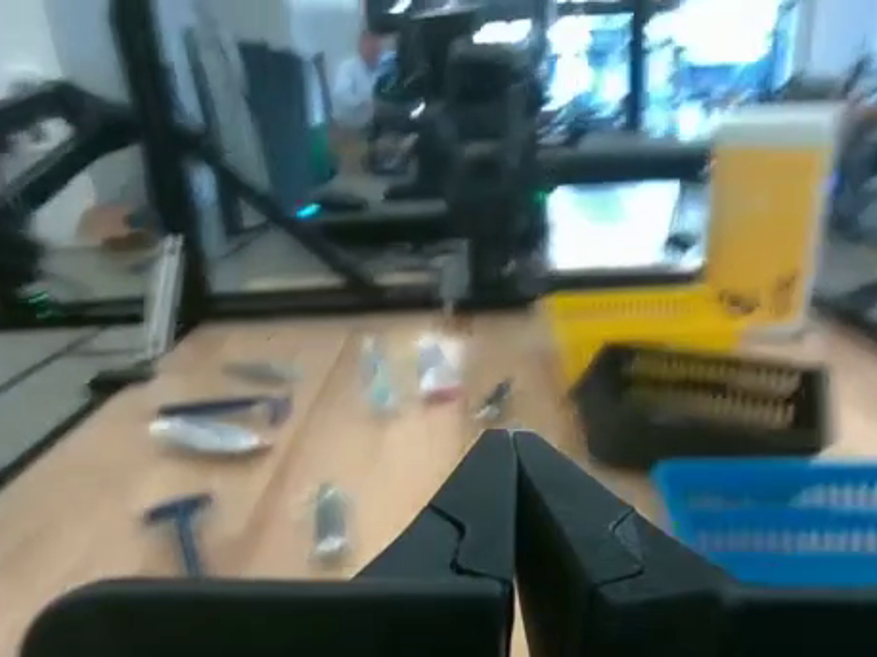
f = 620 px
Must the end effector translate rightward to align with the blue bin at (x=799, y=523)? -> yes
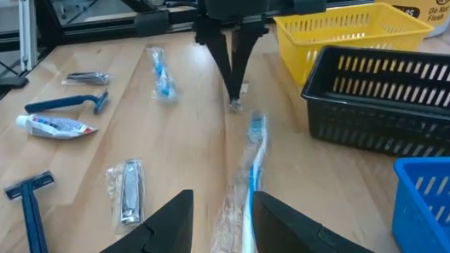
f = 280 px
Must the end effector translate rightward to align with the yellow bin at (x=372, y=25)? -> yes
